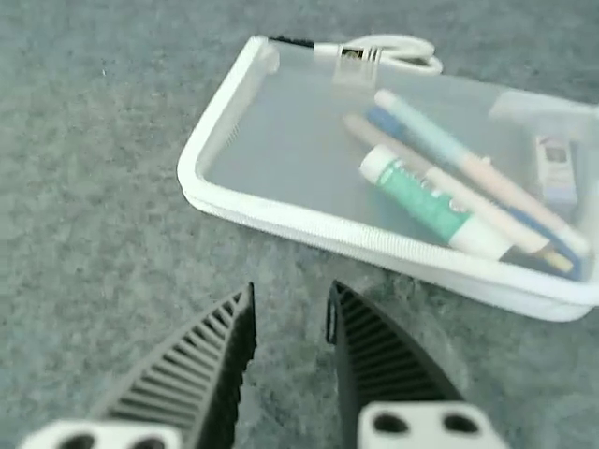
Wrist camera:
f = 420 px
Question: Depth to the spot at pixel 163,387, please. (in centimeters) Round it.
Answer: The depth is 8 cm.

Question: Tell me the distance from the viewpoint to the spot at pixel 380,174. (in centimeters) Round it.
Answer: Close to 22 cm.

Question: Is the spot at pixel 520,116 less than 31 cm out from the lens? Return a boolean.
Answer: true

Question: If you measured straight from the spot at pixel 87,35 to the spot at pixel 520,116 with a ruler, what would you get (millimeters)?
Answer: They're about 281 mm apart.

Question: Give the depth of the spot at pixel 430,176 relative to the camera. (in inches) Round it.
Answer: 9 in from the camera.

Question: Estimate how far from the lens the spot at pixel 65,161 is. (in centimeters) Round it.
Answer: Estimated at 23 cm.

